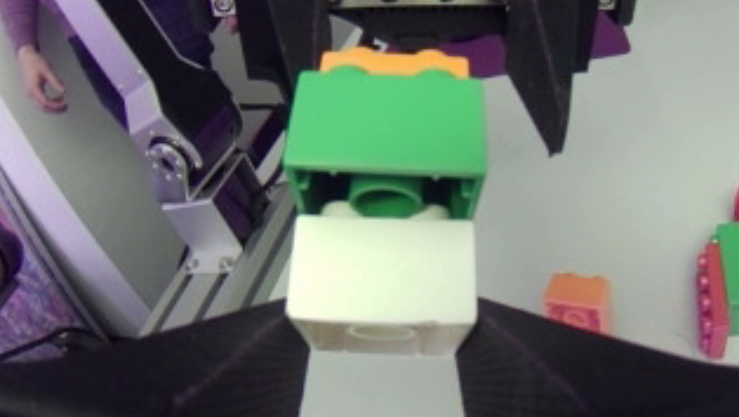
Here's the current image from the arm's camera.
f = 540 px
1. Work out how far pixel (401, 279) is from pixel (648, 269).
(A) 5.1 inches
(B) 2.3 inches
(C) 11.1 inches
C
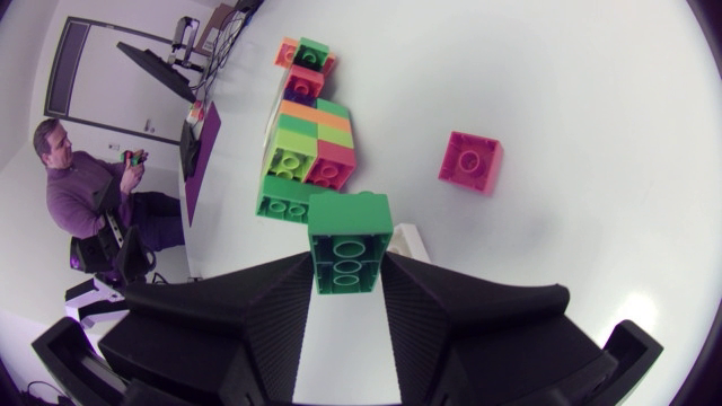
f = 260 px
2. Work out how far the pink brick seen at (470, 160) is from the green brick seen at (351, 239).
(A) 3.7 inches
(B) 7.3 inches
A
